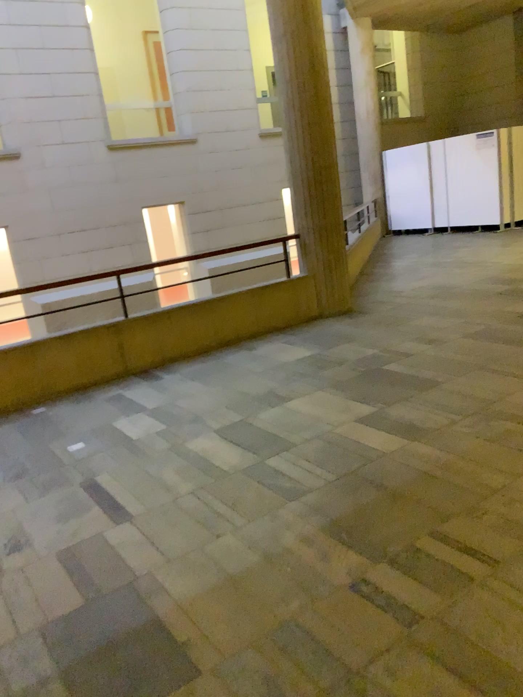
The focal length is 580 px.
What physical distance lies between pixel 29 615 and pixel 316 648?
3.57 feet

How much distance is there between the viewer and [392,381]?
406 cm

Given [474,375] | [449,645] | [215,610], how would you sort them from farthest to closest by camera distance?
[474,375] > [215,610] > [449,645]

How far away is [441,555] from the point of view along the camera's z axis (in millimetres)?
2150

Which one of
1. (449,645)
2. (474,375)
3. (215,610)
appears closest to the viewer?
(449,645)

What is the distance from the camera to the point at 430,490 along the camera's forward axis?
2600 mm

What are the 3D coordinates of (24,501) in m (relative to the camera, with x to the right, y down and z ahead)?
(-1.24, 0.84, 3.06)

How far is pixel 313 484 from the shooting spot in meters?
2.81

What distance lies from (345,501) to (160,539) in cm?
84

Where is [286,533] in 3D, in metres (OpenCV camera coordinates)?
(0.11, 0.81, 2.44)

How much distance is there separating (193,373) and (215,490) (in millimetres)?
2127

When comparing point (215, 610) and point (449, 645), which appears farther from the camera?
point (215, 610)

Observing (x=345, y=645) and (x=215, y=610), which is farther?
(x=215, y=610)

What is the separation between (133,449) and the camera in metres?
3.54

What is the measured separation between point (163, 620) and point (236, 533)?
1.81ft

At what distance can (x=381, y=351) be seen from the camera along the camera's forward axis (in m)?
4.75

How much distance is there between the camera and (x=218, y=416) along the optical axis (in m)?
3.89

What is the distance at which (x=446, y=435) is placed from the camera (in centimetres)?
311

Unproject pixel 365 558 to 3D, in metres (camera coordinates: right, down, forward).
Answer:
(0.40, 0.82, 2.20)

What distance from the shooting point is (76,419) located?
13.8ft

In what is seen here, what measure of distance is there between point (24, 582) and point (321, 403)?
2.10m

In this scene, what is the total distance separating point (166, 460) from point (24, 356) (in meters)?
2.06

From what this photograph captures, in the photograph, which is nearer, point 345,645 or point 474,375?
point 345,645
